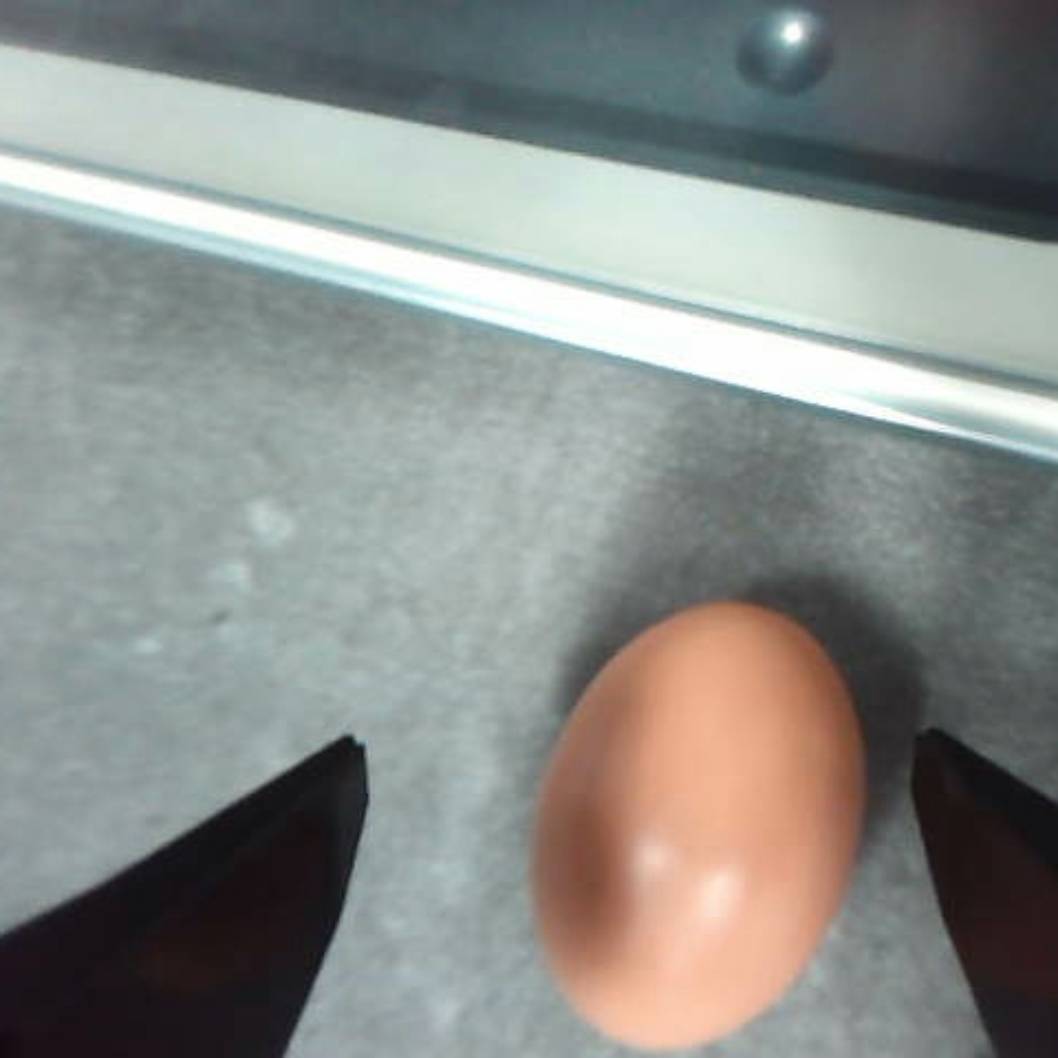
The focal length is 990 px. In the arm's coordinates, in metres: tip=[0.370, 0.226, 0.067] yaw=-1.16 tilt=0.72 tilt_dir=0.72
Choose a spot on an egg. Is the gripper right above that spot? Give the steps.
Egg: pixel (699, 823)
Going straight down, the gripper lands at: (657, 768)
Gap right in the picture ≈ 0.006 m
Gap up in the picture ≈ -0.007 m
Picture right, in the arm's axes = (cos(yaw), sin(yaw)) = (cos(-1.16), sin(-1.16)) = (0.399, -0.917)
Picture up, in the arm's axes = (-sin(yaw), cos(yaw)) = (0.917, 0.399)
Move = gap right · picture right + gap up · picture up = 0.006 · (0.399, -0.917) + (-0.007) · (0.917, 0.399) = (-0.004, -0.008) m
Target = tip + move = (0.370, 0.226) + (-0.004, -0.008) = (0.366, 0.218) m
Distance to move = √((-0.004)² + (-0.008)²) = 0.009 m
Lined up (within 0.02 m)? 0.009 < 0.02, so yes
